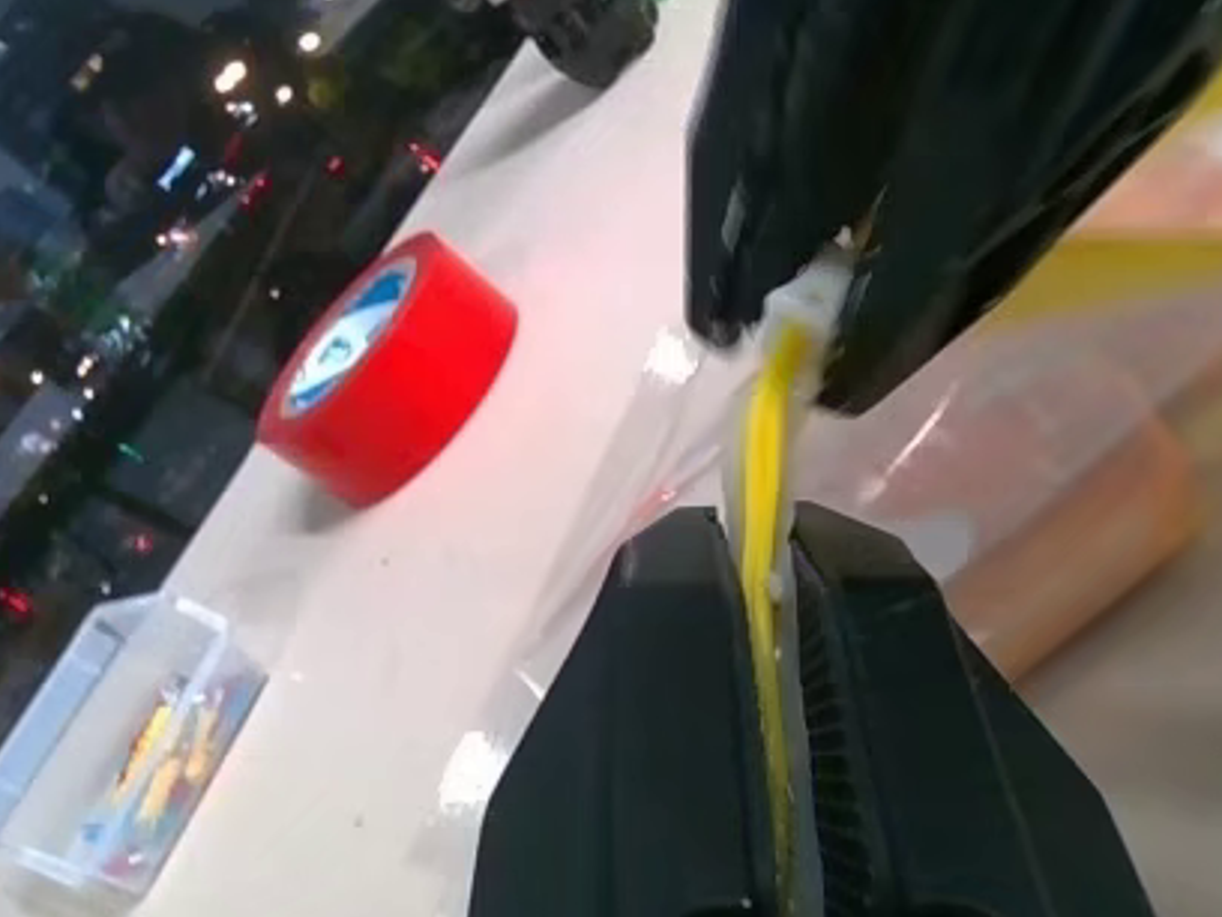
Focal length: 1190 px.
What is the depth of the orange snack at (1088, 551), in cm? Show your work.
Physical size ≈ 1.7 cm
Endpoints: (1049, 504), (1124, 594)
Size in pixels = √((1124 - 1049)² + (594 - 504)²) = 117 px
Depth = focal length × physical size / size in pixels = 1190 × 1.7 / 117 = 17.3 cm
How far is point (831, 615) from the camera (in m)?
0.07
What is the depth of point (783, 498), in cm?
8.4
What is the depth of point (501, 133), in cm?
67.9
